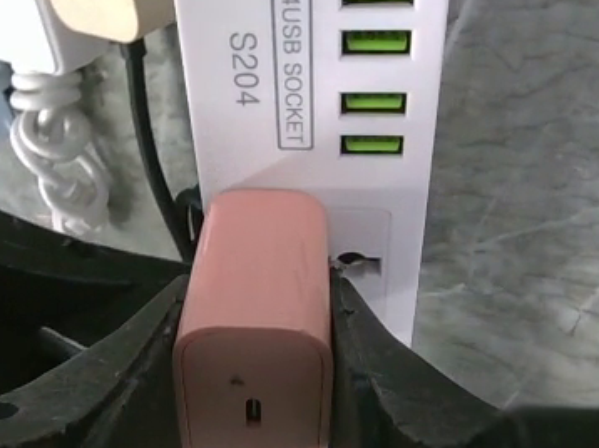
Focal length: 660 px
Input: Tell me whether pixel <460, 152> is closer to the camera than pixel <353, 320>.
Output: No.
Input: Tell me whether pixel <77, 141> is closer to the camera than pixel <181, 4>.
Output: No.
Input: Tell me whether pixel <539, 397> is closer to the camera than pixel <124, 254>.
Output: No.
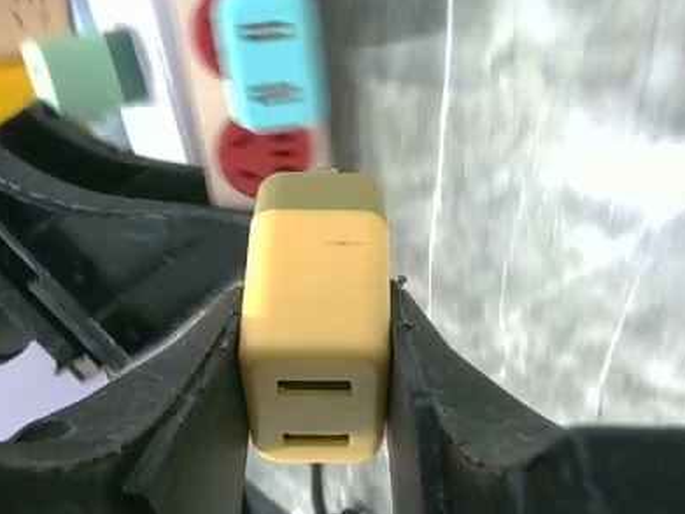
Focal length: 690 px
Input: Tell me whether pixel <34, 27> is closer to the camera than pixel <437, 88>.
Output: No.
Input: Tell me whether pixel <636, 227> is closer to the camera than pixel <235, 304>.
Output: No.
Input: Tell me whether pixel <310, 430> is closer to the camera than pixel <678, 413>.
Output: Yes.
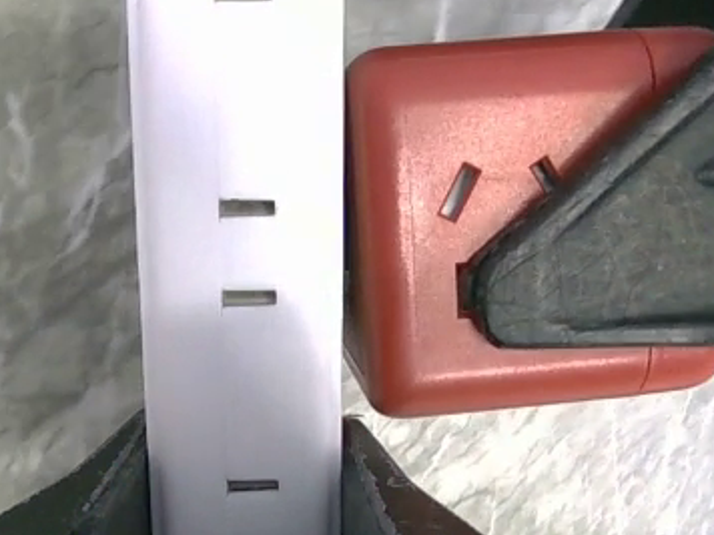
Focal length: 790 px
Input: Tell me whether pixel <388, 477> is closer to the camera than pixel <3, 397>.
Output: Yes.
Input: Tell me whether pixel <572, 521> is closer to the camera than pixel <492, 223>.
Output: No.
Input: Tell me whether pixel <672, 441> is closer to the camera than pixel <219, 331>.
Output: No.
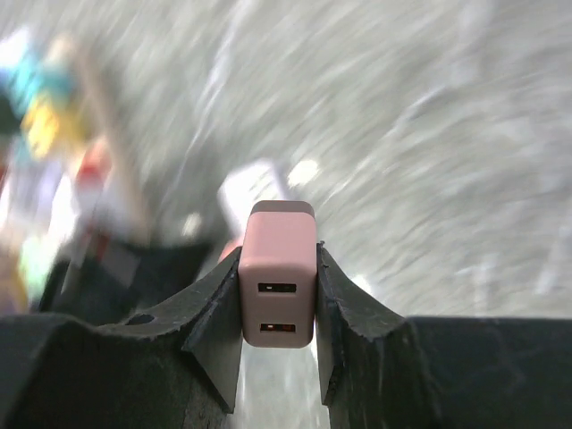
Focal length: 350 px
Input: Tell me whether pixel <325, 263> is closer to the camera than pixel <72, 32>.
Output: Yes.
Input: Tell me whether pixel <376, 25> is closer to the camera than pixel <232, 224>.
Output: Yes.
